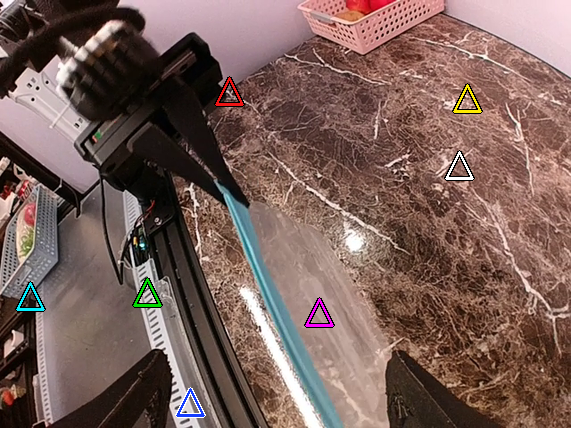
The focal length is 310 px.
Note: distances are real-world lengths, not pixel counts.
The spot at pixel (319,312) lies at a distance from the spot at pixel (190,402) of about 20.9 centimeters.
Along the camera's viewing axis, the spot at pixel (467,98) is 39.6 centimeters out.
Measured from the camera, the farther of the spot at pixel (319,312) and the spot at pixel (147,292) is the spot at pixel (147,292).
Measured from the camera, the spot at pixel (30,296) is 60.8 centimeters away.
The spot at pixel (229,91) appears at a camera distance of 65.1 centimeters.
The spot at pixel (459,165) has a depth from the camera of 35.4 centimeters.
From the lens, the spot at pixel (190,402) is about 33.7 centimeters away.
